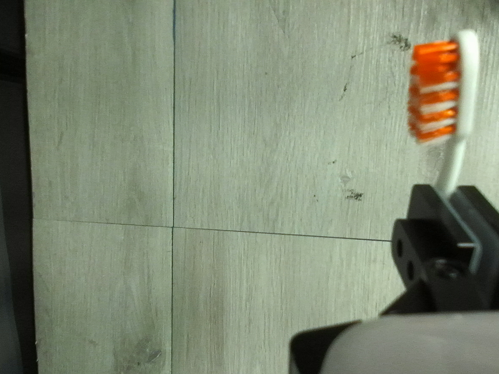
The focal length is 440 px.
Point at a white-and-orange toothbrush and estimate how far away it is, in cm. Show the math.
Pixel: (446, 69)
Edges: (409, 111), (473, 115)
Apparent size = √((473 - 409)² + (115 - 111)²) = 64 px
Physical size ≈ 1.7 cm
Depth = focal length × physical size / apparent size = 440 × 1.7 / 64 = 11.7 cm
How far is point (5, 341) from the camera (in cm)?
49.9
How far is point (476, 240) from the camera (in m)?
0.128
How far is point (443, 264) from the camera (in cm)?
11.6
